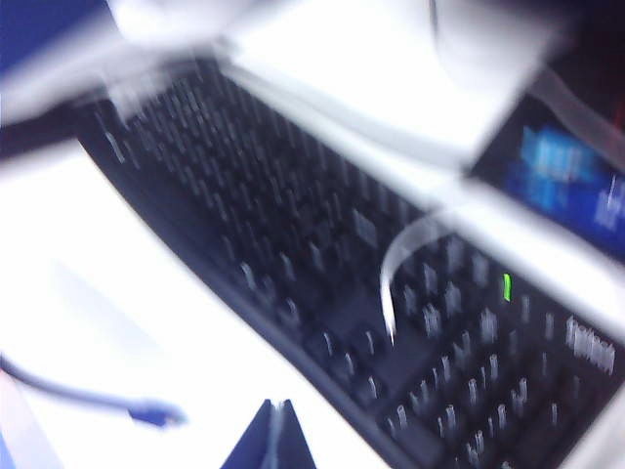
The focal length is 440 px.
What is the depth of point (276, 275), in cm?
32.0
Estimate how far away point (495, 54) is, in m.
0.430
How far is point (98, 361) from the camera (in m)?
0.344
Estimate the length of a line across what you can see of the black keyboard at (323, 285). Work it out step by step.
Real size ≈ 14.4 cm
Opposite edges: (279, 350), (390, 189)
Size in the image = √((390 − 279)² + (350 − 189)²) = 196 px
